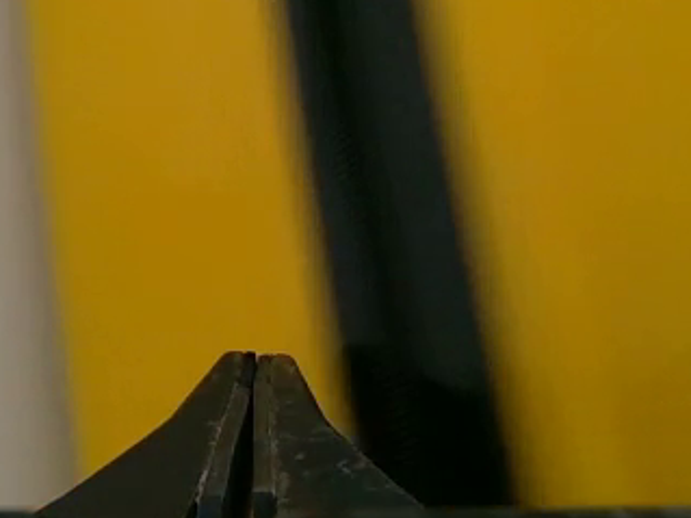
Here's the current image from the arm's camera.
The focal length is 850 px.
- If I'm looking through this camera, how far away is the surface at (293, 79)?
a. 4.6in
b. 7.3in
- b
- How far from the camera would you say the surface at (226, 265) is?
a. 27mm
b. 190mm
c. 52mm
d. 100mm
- b
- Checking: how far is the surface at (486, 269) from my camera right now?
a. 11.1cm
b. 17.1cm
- b
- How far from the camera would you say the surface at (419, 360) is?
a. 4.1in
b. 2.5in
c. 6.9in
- c
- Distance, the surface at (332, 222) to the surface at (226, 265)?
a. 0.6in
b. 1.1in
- b
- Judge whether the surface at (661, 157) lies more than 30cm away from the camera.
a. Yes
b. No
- b
